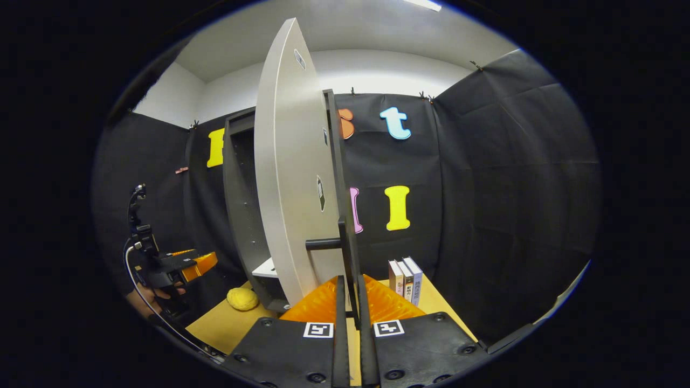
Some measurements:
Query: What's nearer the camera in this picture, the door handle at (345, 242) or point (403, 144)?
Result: door handle at (345, 242)
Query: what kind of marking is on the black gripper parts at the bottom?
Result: they have square black and white tags that look like printed fiducial markers.
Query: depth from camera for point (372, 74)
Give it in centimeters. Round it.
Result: 104
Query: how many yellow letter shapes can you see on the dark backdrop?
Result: there are two yellow letter shapes.
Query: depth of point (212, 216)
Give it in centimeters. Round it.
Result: 84
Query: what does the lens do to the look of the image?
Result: strong fisheye warping with black edges
